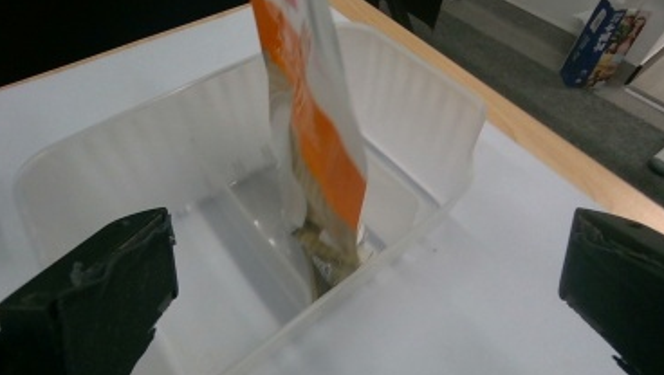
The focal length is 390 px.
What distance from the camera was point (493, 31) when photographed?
5.193 ft

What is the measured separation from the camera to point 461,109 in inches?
9.79

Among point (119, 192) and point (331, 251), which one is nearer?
point (331, 251)

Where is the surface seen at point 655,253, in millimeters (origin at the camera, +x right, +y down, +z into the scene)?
(55, 11, 66)

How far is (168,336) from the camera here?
0.24 metres

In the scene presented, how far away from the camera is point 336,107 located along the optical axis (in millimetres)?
151

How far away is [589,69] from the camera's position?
1.31 metres

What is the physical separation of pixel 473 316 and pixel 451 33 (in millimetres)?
1553

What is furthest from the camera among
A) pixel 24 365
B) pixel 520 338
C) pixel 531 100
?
pixel 531 100

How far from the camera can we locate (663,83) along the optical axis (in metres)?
1.35

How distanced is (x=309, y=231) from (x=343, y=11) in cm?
36.9

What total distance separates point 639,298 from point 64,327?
0.09 meters

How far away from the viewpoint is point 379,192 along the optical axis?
1.010 ft

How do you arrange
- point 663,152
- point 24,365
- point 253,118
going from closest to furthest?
1. point 24,365
2. point 253,118
3. point 663,152

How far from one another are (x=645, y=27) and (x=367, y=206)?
1.45 metres

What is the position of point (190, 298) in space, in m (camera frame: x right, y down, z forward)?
(-0.092, 0.072, 0.252)

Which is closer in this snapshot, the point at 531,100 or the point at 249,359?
the point at 249,359

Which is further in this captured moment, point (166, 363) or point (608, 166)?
point (608, 166)

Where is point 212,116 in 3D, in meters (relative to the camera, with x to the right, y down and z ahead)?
(-0.078, -0.046, 0.257)

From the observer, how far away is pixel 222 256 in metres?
0.27

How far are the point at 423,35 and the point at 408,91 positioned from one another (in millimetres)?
1431

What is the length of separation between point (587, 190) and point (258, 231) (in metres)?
0.28

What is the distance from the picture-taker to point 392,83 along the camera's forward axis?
0.29 m
